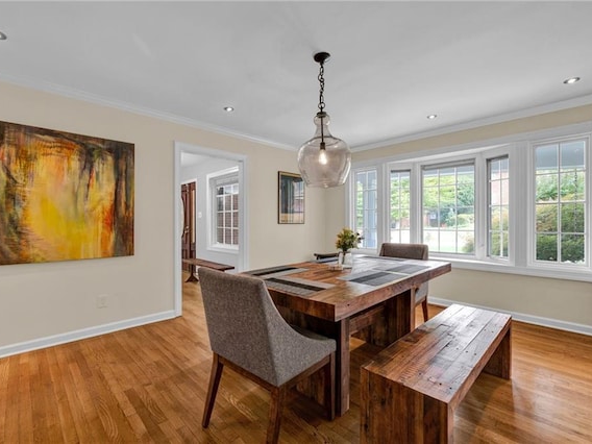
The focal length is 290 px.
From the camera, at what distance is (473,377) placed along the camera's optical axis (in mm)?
1461

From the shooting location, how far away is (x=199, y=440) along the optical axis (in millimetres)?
1513

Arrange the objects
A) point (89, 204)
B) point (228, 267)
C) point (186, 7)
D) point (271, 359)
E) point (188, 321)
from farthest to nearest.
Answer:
point (228, 267) > point (188, 321) > point (89, 204) > point (186, 7) > point (271, 359)

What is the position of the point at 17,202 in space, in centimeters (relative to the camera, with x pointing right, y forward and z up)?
(-235, 231, 16)

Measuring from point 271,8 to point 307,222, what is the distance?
141 inches

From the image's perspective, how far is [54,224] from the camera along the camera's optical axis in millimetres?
2506

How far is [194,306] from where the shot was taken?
373cm

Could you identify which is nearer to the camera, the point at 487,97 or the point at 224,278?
the point at 224,278

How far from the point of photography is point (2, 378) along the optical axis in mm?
2004

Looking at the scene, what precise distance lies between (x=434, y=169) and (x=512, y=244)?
137cm

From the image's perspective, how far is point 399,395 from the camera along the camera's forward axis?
132 cm

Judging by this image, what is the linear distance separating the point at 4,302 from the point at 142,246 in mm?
1163

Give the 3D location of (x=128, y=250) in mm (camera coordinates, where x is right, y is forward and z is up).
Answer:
(-1782, 2960, -304)

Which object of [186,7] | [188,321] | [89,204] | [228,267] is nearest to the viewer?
[186,7]

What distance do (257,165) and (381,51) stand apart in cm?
247

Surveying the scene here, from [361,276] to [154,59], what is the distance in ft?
7.40

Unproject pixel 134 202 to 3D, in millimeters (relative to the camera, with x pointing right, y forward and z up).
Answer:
(-1744, 3010, 209)

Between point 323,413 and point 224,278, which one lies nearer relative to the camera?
point 224,278

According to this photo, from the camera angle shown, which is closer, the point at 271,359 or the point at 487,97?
the point at 271,359

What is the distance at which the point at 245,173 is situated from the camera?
13.3 feet

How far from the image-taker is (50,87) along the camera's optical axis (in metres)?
2.47

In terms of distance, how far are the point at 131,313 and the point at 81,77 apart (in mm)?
2313

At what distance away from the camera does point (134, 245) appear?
3024mm
